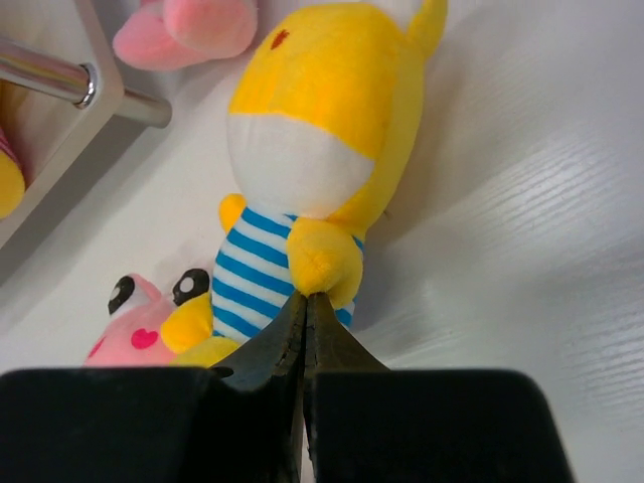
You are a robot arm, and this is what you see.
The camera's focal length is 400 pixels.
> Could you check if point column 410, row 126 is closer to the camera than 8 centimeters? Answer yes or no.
no
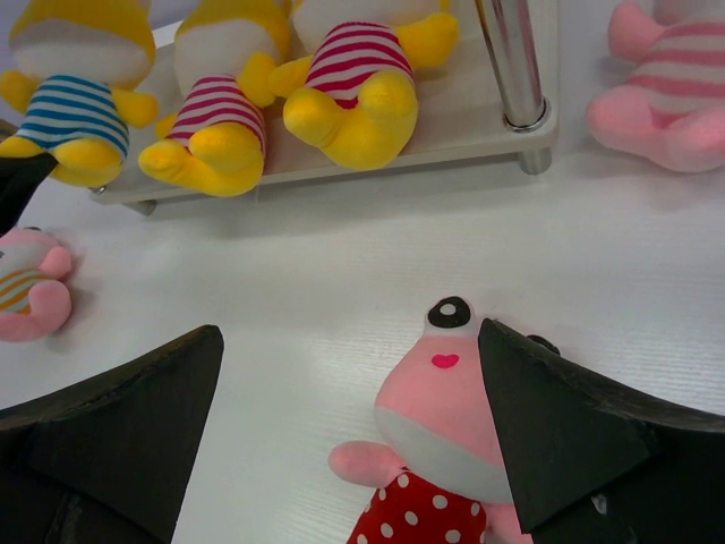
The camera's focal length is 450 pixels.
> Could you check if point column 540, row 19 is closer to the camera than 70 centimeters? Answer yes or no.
yes
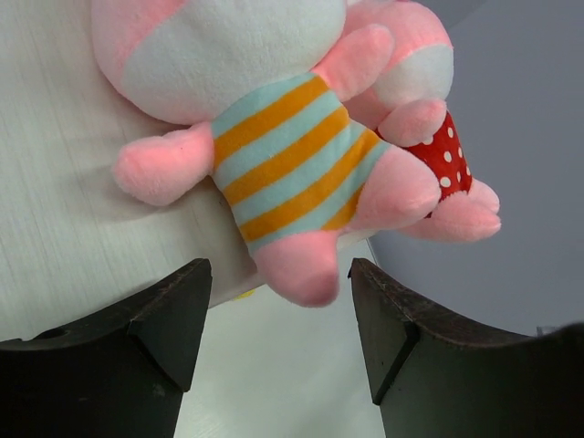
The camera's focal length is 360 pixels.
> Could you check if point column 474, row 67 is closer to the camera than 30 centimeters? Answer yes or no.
no
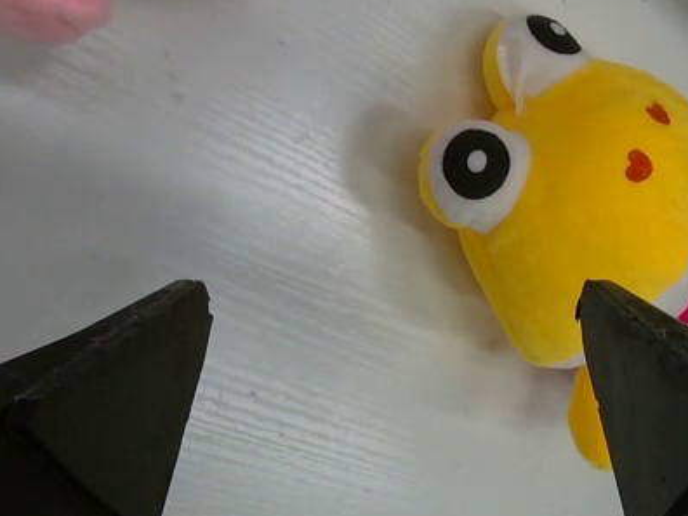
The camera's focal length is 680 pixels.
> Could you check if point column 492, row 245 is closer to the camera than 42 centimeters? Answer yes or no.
yes
